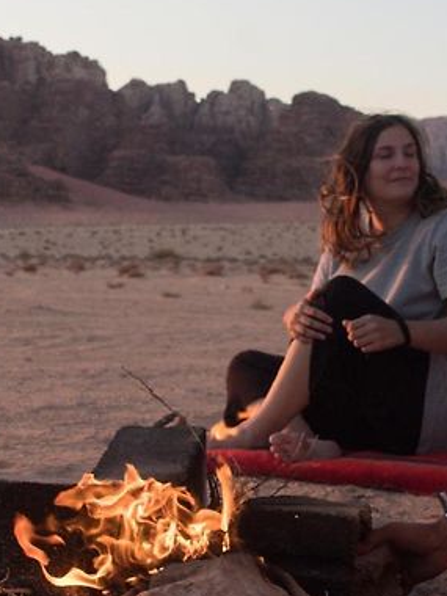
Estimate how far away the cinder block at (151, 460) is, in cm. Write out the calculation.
Edges: (92, 469), (206, 495)
True span ≈ 33.4 cm
Span in the image = √((206 − 92)² + (495 − 469)²) = 117 px
Focal length ≈ 1170 px
Distance from the camera = focal length × true span ÷ span in the image = 1170 × 33.4 ÷ 117 = 334.0 cm
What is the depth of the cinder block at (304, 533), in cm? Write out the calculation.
Edges: (237, 521), (370, 530)
True span ≈ 34.0 cm
Span in the image = √((370 − 237)² + (530 − 521)²) = 133 px
Distance from the camera = focal length × true span ÷ span in the image = 1170 × 34.0 ÷ 133 = 299.1 cm
